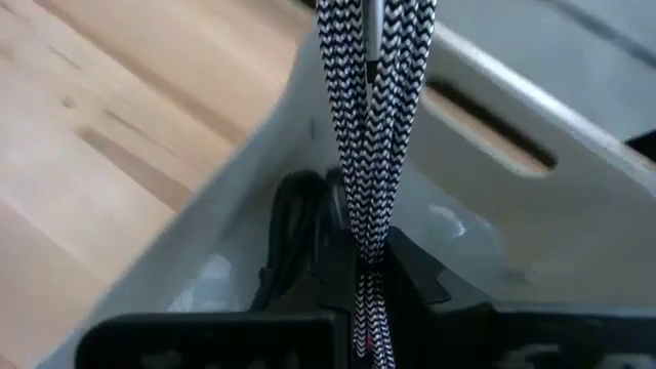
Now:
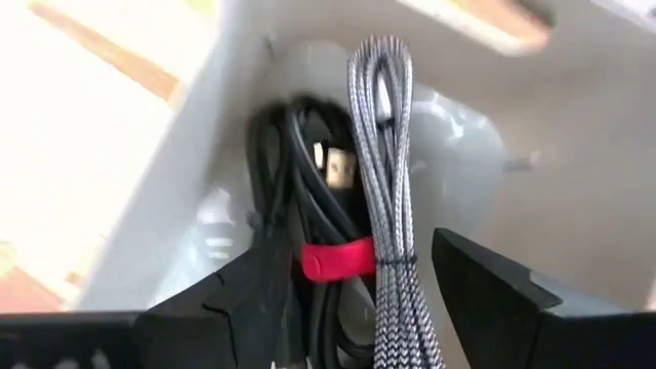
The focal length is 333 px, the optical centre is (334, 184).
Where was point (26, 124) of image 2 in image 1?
[59, 241]
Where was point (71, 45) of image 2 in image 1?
[114, 168]
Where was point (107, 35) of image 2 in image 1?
[148, 160]
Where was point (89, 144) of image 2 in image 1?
[116, 262]
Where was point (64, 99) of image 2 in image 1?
[99, 218]
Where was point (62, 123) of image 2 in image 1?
[93, 241]
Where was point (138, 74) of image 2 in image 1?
[172, 196]
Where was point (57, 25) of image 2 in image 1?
[105, 150]
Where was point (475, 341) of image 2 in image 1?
on the gripper
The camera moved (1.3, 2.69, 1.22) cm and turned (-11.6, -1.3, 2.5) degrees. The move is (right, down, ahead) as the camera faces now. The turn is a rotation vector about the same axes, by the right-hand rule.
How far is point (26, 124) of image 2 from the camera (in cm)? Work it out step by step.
Match in image 1: (59, 241)
Lens distortion: small
With the camera's turn undone = (59, 241) rotated by (11.6, 1.3, -2.5) degrees = (77, 184)
Shift in y = 184 − 124 = 60 px
Pixels from centre = 184 − 184 = 0 px
Depth = (focal length × move down − pixels from centre × move ahead) / shift = (333 × 2.69 − 0 × 1.22) / 60 = (895.77 − 0) / 60 = 895.77 / 60 = 14.9 cm
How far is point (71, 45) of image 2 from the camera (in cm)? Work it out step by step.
Match in image 1: (114, 168)
Lens distortion: small
With the camera's turn undone = (114, 168) rotated by (11.6, 1.3, -2.5) degrees = (117, 109)
Shift in y = 109 − 45 = 64 px
Pixels from centre = 109 − 184 = -75 px
Depth = (focal length × move down − pixels from centre × move ahead) / shift = (333 × 2.69 − (-75) × 1.22) / 64 = (895.77 − (-91.5)) / 64 = 987.27 / 64 = 15.4 cm
